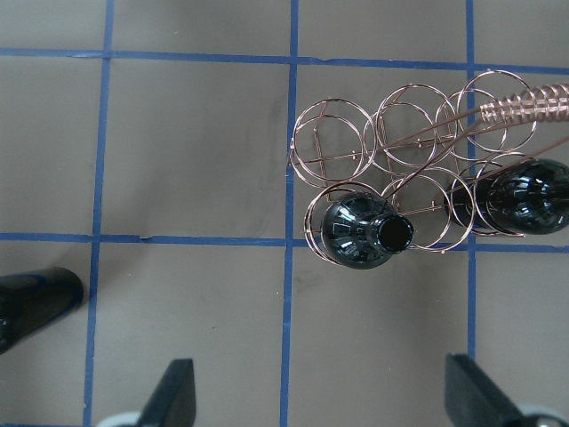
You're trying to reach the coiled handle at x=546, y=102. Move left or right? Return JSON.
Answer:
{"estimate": "right"}
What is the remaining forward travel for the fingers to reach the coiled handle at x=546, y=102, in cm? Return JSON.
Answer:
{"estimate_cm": 6.5}
